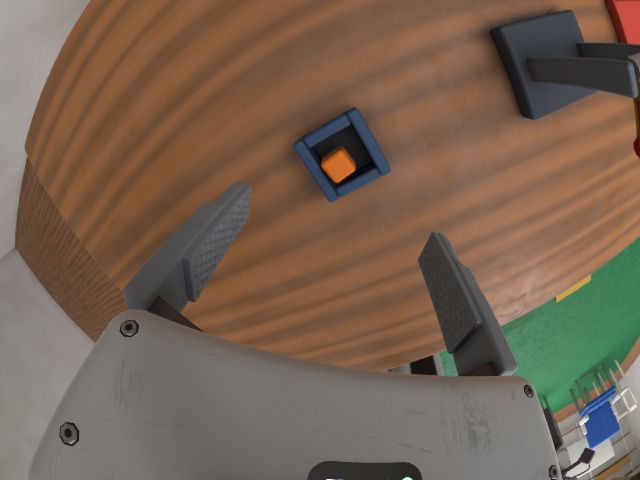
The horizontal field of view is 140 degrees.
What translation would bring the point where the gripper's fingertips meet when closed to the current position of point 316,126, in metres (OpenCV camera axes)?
(-0.015, -0.109, 0.108)

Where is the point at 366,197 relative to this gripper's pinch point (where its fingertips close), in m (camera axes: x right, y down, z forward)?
(0.041, -0.040, 0.146)

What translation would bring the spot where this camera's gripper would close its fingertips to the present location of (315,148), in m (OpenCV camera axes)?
(-0.016, -0.085, 0.111)

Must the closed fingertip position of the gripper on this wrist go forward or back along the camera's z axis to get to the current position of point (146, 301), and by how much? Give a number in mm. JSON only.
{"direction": "back", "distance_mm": 86}

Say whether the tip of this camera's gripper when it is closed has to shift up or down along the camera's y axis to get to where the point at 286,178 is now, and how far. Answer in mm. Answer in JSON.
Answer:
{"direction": "up", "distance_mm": 60}

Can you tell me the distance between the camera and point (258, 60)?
0.219 metres

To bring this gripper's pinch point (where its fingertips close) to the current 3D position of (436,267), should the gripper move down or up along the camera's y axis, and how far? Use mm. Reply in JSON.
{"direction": "down", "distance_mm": 23}

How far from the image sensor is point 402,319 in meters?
0.393

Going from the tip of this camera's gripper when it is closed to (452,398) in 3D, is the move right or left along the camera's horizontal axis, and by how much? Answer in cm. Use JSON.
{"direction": "right", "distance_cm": 1.6}

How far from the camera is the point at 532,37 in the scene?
0.145 meters

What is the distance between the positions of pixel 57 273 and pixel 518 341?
4.203 meters

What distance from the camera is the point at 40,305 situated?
1761 mm

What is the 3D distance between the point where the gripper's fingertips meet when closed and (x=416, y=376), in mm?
105

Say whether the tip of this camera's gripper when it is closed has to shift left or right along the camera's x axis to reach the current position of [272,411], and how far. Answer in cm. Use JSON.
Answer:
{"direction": "left", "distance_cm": 1.9}

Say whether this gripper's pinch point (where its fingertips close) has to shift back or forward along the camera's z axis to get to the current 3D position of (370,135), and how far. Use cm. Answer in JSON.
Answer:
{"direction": "forward", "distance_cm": 8.1}

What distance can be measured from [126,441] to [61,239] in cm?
250.3

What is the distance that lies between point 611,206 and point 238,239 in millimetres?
620

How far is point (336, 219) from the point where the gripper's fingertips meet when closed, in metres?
0.165

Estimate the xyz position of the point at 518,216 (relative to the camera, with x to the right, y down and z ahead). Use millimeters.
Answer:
(268, -32, 282)

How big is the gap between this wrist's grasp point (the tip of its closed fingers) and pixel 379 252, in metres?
0.196
